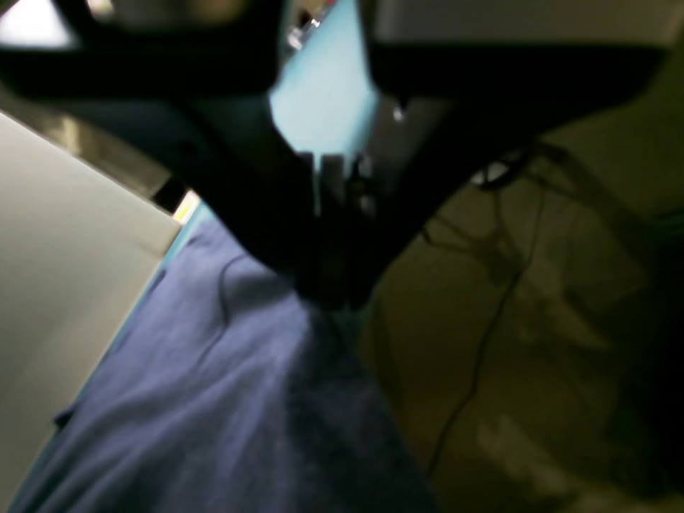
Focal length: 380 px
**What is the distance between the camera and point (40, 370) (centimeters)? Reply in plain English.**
Around 68.3 centimeters.

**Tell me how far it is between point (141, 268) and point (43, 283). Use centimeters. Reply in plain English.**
approx 17.9 centimeters

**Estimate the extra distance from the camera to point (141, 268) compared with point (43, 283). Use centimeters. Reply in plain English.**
Point (141, 268) is 12.5 centimeters farther back.

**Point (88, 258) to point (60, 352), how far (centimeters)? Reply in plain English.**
19.7 centimeters

